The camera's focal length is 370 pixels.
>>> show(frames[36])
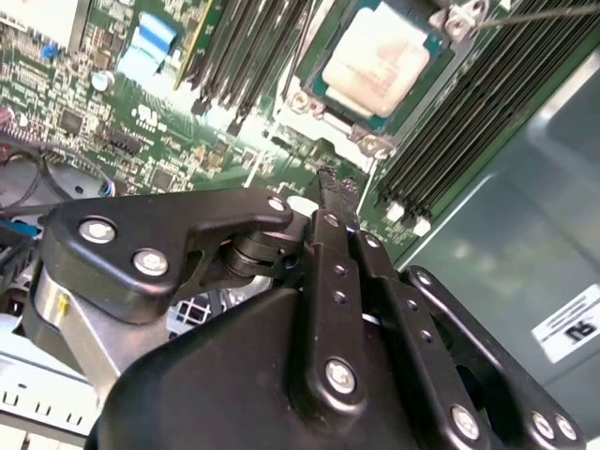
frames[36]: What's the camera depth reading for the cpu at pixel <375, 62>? around 0.184m
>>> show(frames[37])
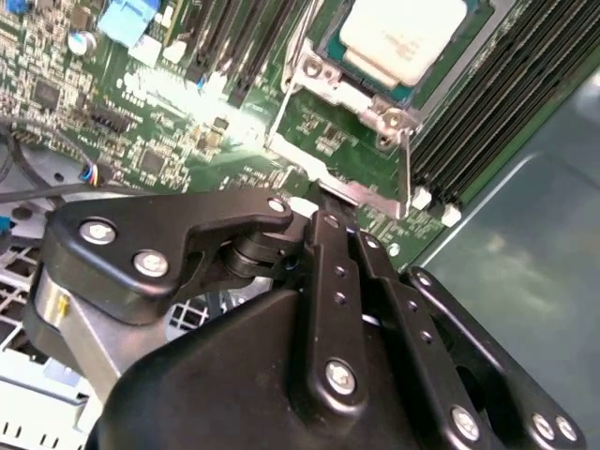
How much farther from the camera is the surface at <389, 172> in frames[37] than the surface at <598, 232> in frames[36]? 0.057m
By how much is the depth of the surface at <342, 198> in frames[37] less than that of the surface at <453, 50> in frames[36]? 0.033m
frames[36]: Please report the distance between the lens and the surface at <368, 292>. around 0.105m
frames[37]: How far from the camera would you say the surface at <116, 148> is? around 0.198m
